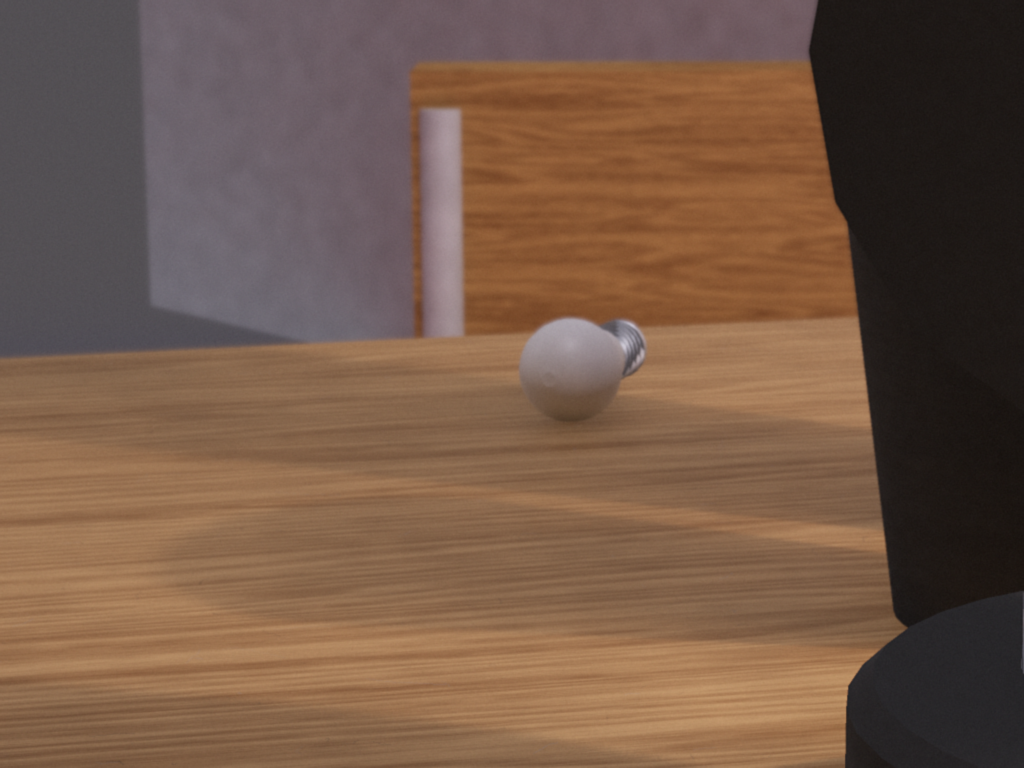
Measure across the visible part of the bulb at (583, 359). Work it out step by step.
Real size ≈ 2.7 cm
Edges: (583, 320), (583, 419)
Size in the image = 419 - 320 = 99 px
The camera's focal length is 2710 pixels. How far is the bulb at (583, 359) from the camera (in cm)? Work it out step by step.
Depth = focal length · real size / size in the image = 2710 · 2.7 / 99 = 73.9 cm
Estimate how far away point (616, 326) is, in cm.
77.3
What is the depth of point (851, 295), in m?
1.821
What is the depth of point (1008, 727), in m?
0.394
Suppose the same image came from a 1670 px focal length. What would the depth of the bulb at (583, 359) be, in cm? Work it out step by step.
Depth = focal length · real size / size in the image = 1670 · 2.7 / 99 = 45.5 cm
